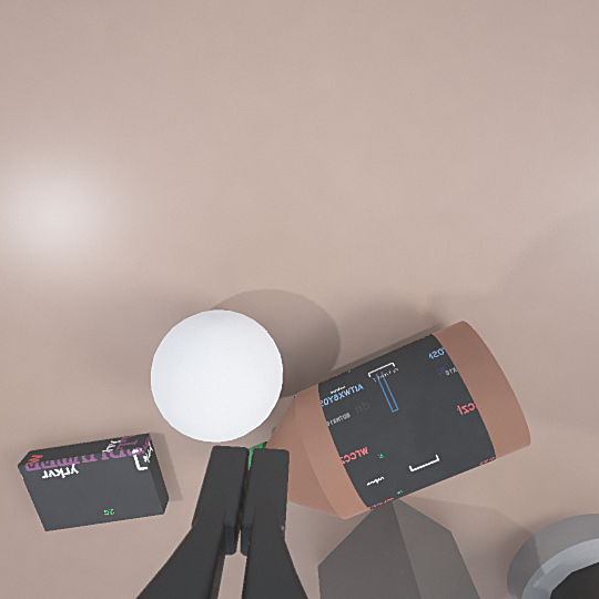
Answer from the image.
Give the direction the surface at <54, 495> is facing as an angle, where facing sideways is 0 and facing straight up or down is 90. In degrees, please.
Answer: 90
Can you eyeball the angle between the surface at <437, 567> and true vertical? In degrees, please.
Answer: 0
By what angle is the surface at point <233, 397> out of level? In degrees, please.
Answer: 23
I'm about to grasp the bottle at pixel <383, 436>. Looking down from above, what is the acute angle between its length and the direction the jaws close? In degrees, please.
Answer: 29
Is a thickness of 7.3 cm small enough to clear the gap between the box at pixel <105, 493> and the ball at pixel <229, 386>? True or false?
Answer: false
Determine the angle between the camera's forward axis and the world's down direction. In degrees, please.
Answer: 19
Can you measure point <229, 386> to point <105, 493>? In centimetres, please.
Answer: 11.9
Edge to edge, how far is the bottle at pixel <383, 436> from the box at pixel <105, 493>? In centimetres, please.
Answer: 5.1
